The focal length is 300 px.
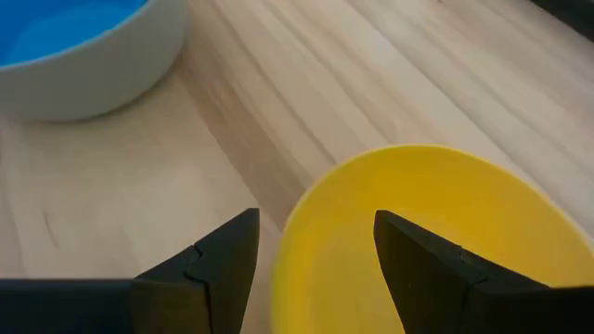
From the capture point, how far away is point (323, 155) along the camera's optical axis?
0.581 ft

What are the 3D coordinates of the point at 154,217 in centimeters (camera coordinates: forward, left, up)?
(15.8, 7.3, -2.6)

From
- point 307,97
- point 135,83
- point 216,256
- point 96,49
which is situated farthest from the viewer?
point 307,97

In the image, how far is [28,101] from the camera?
0.145m

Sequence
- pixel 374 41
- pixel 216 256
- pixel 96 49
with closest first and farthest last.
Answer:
pixel 216 256, pixel 96 49, pixel 374 41

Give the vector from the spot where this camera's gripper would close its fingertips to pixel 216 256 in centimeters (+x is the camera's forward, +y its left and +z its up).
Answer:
(-4.1, 2.8, -0.1)

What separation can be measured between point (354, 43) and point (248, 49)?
77 millimetres

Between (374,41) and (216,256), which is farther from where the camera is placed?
(374,41)

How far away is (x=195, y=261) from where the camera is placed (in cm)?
6.6

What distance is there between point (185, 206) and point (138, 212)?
0.080 feet

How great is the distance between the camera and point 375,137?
0.183 metres

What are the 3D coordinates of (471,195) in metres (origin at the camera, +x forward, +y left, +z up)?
(0.153, -0.091, -0.014)

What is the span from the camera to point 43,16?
207mm

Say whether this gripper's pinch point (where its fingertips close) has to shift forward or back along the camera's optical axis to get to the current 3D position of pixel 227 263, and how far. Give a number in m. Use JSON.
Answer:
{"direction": "back", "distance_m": 0.039}

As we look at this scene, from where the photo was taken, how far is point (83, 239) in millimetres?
152

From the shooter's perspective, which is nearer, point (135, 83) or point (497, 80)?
point (135, 83)

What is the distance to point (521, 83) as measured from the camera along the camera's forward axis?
20.6cm

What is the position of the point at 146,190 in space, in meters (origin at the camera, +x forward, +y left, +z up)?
(0.164, 0.081, -0.012)

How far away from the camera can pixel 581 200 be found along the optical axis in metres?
0.168

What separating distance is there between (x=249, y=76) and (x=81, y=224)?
130 millimetres

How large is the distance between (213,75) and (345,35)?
0.330 ft

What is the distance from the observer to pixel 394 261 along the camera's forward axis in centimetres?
8.9

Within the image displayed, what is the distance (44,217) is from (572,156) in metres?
0.303

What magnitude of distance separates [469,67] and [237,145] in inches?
6.73

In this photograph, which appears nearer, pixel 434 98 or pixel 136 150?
pixel 136 150

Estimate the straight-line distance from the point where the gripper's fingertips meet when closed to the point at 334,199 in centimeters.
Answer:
4.7

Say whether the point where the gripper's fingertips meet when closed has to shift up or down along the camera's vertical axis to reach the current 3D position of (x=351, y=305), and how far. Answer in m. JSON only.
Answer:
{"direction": "down", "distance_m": 0.046}
